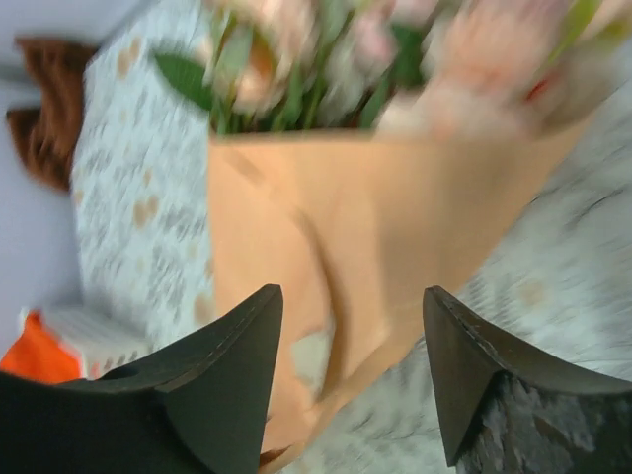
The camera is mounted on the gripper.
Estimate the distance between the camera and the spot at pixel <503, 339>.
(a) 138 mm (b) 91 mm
(b)
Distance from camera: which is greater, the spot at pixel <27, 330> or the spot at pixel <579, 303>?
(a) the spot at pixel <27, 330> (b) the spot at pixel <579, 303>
(a)
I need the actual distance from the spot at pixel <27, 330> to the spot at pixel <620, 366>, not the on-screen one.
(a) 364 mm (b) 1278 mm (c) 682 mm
(c)
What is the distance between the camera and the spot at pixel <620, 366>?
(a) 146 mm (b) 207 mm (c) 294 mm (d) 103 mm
(b)
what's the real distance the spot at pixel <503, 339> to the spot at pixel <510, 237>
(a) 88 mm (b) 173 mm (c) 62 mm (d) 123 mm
(b)
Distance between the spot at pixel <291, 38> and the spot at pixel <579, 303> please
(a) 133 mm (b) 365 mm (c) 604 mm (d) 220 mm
(d)
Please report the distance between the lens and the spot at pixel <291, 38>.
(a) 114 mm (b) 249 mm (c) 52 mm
(b)
